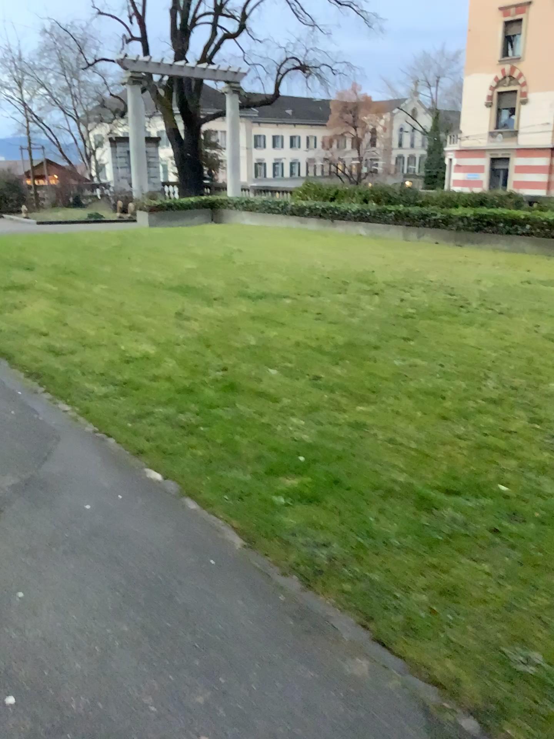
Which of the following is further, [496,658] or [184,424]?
[184,424]

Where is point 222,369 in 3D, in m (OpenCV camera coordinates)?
(-0.41, 0.06, 4.68)

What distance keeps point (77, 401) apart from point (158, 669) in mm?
2539

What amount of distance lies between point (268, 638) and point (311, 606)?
0.75ft

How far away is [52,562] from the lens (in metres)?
2.44

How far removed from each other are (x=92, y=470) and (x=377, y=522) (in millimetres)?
1507

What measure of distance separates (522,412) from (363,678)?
2.35 metres

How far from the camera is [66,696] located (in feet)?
5.93

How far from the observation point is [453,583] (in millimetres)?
2291

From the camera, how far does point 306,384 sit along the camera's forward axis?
171 inches

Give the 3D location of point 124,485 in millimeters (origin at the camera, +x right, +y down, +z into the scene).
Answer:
(-757, 616, 3062)

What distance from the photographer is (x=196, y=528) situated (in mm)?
2697

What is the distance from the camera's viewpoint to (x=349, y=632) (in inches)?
81.7

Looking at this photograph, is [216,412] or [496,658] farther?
[216,412]

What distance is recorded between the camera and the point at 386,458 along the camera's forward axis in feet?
10.7

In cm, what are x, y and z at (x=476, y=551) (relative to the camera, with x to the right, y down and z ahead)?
(81, 77, 248)

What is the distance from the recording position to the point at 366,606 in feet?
7.19

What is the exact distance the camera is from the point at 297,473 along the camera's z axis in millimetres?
3135

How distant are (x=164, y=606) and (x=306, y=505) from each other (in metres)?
0.87

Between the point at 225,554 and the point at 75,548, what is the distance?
0.62 m
